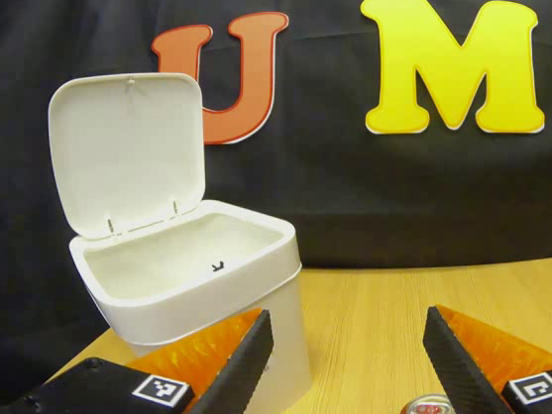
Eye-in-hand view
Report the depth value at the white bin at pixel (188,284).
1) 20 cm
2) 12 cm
1)

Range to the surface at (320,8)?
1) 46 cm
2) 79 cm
1)

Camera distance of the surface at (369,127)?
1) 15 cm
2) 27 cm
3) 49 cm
3)

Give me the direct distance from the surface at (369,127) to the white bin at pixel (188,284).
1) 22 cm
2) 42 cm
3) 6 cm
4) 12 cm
2)

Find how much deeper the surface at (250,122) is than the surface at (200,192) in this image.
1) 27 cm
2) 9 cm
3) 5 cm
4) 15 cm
4)

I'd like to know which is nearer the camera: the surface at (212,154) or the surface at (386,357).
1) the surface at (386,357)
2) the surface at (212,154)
1)

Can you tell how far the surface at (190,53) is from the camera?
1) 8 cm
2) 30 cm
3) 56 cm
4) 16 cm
3)

